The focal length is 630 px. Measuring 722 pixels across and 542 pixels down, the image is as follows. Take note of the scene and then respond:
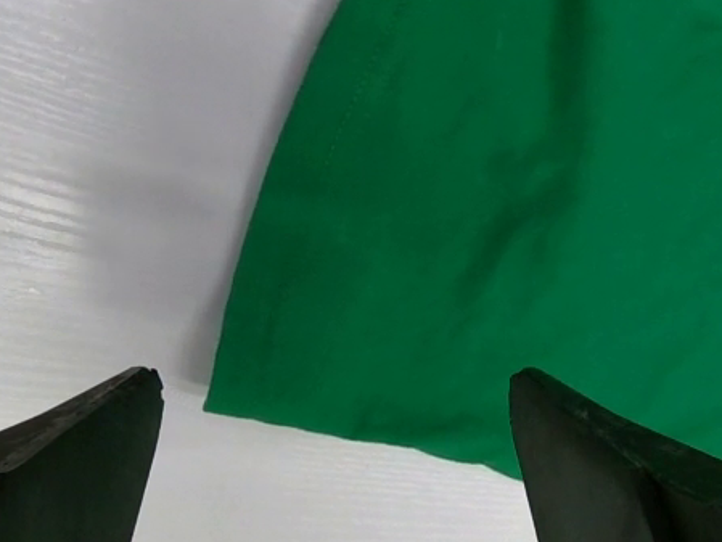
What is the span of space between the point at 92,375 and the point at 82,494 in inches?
3.48

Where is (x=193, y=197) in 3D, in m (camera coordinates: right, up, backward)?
(-0.046, 0.020, -0.175)

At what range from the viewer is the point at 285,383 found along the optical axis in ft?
0.661

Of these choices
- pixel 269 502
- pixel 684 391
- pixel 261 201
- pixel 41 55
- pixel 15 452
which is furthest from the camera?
pixel 684 391

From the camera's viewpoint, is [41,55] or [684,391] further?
[684,391]

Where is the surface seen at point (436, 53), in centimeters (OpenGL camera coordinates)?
(2.1, 5.9, -17.4)

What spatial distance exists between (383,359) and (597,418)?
10.8 cm

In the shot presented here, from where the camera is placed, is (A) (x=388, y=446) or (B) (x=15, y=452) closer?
(B) (x=15, y=452)

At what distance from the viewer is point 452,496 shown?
9.49 inches

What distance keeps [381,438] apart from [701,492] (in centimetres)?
15.4

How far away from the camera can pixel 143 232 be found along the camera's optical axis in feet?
0.575

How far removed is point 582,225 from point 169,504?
0.544 ft

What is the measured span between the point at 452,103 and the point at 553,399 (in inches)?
3.76

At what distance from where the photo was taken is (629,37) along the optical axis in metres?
0.184

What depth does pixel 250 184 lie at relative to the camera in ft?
0.582

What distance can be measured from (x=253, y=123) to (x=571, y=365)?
141mm

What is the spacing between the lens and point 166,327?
18.7cm

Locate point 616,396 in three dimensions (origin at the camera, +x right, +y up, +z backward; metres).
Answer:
(0.098, -0.048, -0.239)

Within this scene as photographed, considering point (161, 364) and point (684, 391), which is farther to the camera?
point (684, 391)

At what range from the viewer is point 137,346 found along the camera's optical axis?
0.188 m

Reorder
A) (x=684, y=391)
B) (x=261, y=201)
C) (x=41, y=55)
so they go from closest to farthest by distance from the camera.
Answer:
(x=41, y=55), (x=261, y=201), (x=684, y=391)

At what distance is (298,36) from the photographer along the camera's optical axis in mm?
165

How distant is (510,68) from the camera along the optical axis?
18.0cm
